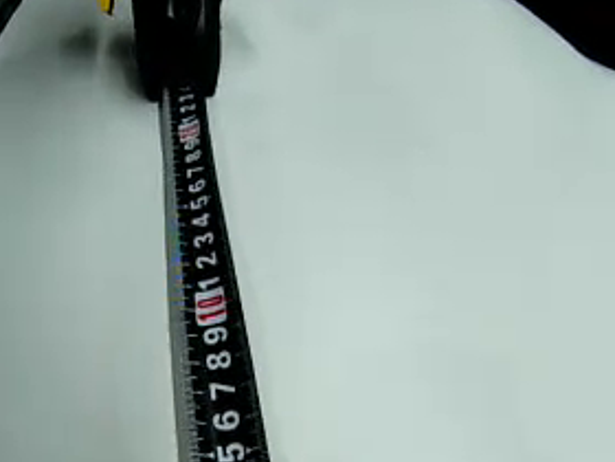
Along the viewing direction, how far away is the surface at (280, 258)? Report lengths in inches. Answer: 7.1 in.
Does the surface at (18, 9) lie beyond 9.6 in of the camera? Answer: Yes.
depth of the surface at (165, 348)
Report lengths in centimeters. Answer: 15.0 cm.
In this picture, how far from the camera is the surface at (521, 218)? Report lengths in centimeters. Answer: 21.5 cm.
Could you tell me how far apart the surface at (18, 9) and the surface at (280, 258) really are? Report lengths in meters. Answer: 0.358 m.
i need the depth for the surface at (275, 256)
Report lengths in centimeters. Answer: 18.0 cm.
